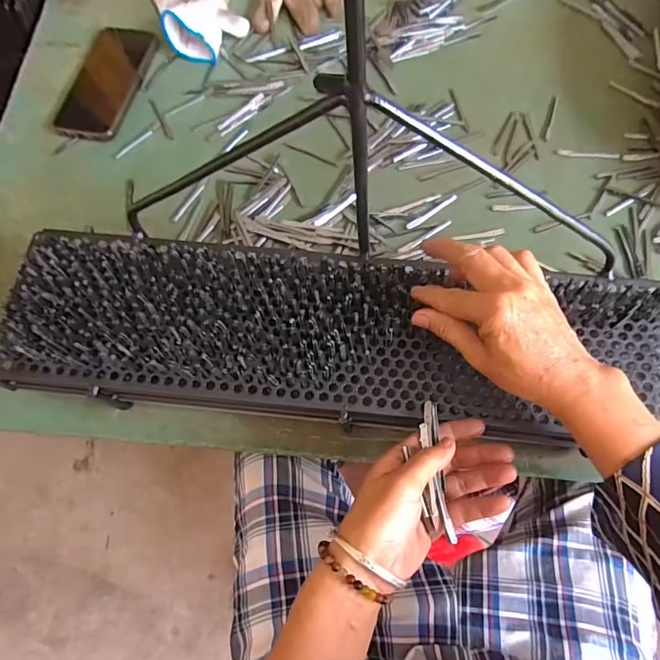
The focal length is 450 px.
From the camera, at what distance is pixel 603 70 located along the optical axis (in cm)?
56.1

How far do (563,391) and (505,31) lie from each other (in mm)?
523

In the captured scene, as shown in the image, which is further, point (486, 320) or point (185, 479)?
point (185, 479)

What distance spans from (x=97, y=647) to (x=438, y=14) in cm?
126.1

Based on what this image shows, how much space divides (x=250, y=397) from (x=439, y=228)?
10.57 inches

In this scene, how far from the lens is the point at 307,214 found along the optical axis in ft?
1.700

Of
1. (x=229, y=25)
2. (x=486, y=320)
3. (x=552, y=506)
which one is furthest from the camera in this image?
(x=229, y=25)

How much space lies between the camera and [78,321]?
1.310 feet

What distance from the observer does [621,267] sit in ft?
1.483

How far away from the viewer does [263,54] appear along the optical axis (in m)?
0.621

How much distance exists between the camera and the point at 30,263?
42.7 cm

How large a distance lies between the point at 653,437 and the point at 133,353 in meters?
0.387

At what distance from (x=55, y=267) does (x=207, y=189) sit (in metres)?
0.193

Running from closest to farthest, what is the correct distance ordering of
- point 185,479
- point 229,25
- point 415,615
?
1. point 415,615
2. point 229,25
3. point 185,479

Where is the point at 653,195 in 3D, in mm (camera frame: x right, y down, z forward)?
(354, -143, 482)

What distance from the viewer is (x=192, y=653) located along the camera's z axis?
2.893ft

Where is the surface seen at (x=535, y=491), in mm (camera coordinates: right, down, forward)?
(243, 192, 486)

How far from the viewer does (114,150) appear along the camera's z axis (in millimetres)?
582

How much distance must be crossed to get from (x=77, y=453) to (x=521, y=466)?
1040 mm

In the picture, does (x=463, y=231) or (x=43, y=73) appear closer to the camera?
(x=463, y=231)

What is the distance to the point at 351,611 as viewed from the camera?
0.264 m

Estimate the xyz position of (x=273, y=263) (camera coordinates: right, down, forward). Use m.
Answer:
(-0.045, -0.052, 0.401)

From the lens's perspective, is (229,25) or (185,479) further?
(185,479)
